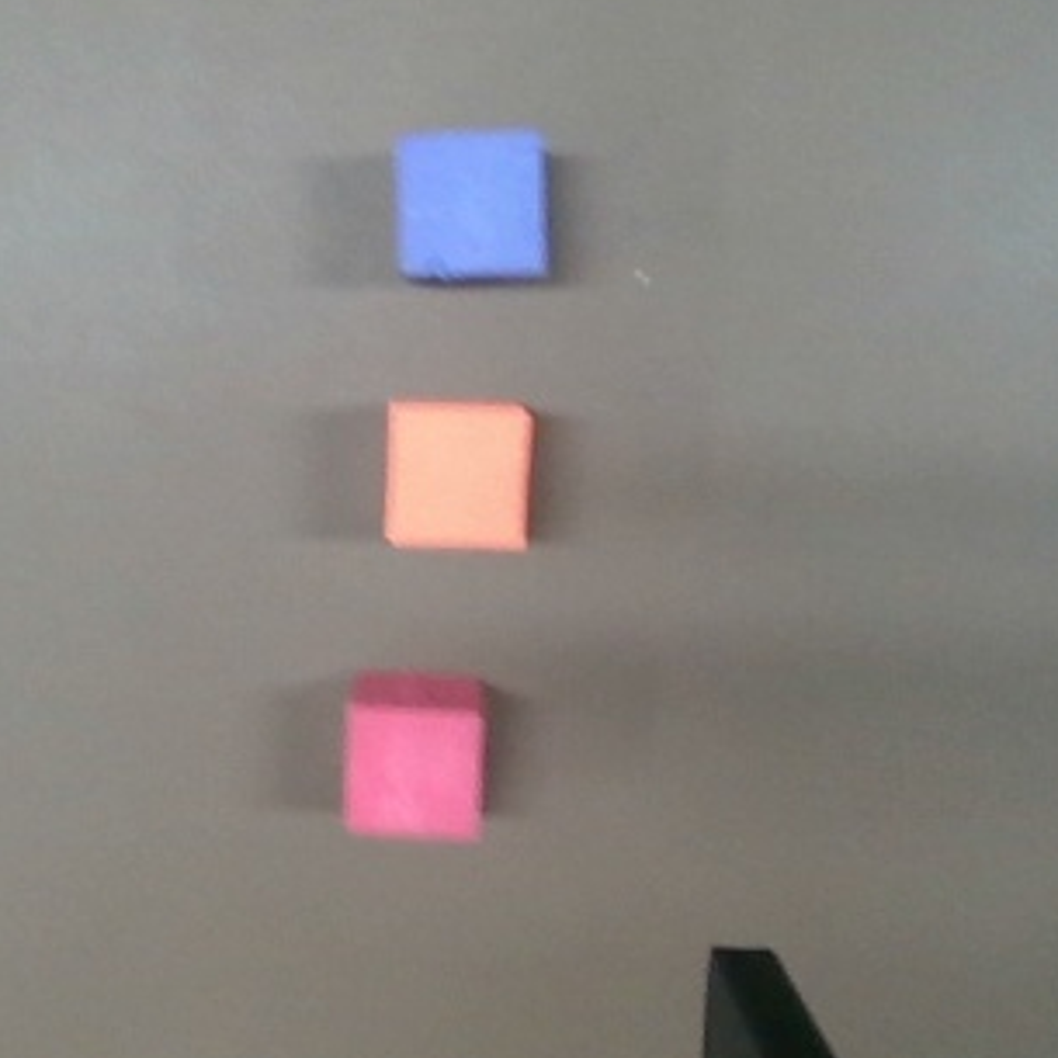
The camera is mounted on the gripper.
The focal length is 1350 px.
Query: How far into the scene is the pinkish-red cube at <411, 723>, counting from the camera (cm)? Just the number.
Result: 60.3
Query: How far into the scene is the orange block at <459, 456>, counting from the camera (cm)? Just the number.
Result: 58.1
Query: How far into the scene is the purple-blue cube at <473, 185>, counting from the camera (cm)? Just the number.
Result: 56.8
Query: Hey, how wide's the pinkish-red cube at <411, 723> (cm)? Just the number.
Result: 6.1
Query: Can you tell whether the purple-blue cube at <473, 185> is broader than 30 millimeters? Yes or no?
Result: Yes
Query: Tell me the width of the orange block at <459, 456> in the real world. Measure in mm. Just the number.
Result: 60
